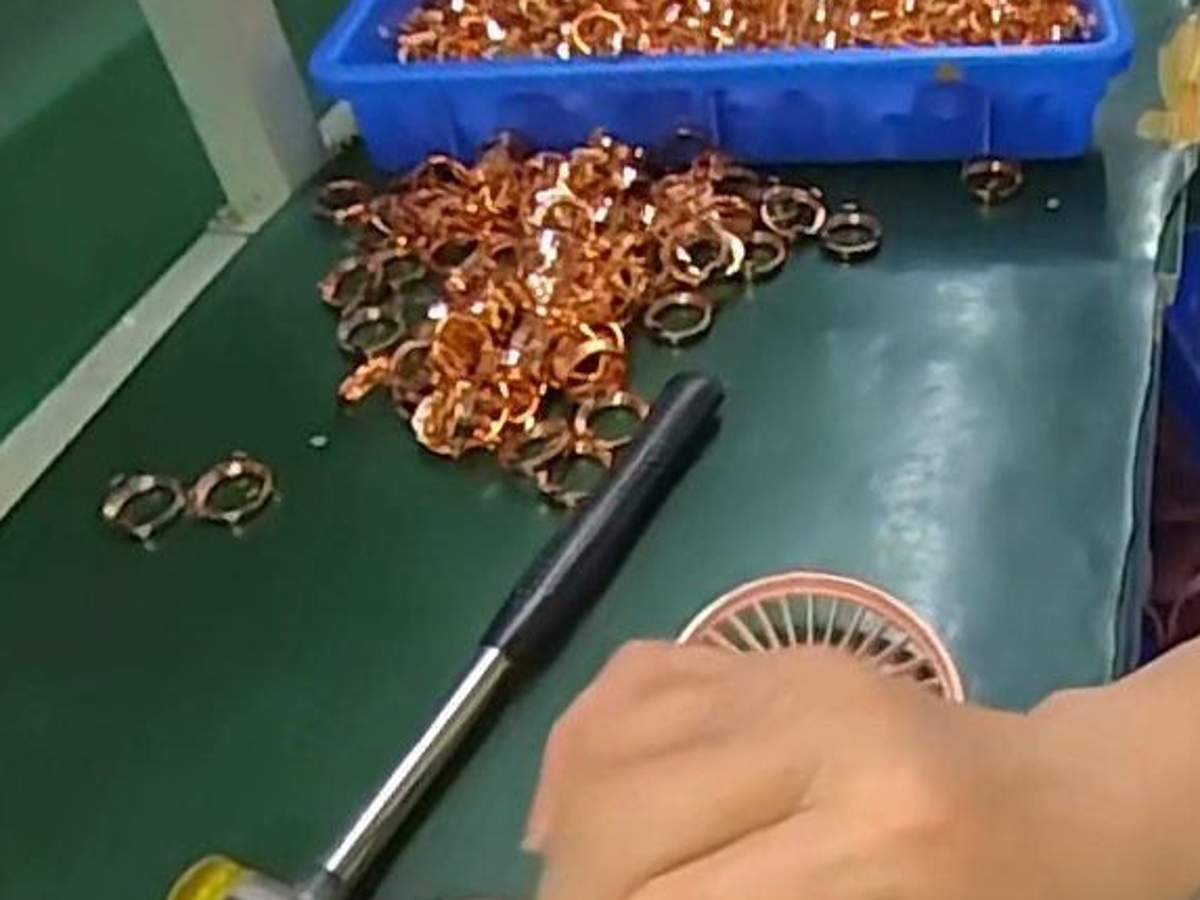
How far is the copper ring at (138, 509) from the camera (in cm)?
45.7
